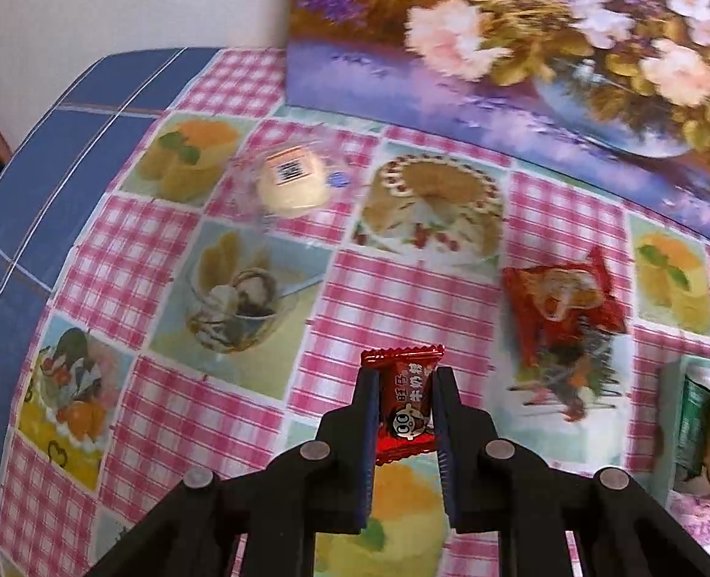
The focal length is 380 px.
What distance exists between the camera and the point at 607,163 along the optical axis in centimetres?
28.3

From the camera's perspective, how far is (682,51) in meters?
0.174

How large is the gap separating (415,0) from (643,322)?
0.333 metres

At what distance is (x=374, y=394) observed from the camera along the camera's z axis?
101 mm

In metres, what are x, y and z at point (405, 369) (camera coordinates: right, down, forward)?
(0.016, 0.026, 0.117)

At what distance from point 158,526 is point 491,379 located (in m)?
0.227

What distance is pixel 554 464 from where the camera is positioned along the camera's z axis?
0.688 ft

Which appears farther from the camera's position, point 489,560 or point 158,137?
point 158,137

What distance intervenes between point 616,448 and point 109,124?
61.8 cm

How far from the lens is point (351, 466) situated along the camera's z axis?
7.3 centimetres

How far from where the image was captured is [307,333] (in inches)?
10.08

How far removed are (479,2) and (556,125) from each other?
13.0cm

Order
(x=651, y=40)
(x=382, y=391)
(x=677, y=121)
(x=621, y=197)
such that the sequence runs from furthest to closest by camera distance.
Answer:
1. (x=621, y=197)
2. (x=677, y=121)
3. (x=651, y=40)
4. (x=382, y=391)

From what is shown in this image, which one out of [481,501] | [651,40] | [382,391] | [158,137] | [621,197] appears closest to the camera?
[481,501]

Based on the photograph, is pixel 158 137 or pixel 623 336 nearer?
pixel 623 336

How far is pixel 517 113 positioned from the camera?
0.286 metres

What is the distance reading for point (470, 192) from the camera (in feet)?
0.993

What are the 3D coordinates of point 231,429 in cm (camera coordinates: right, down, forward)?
(-8.4, 9.3, 22.9)

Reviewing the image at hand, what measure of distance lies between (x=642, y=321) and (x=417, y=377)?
25.7 centimetres

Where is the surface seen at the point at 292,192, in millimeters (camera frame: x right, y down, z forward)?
(-46, -68, 262)

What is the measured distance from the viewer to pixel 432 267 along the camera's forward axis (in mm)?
274

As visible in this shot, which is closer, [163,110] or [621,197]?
[621,197]

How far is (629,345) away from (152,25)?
2.360 feet
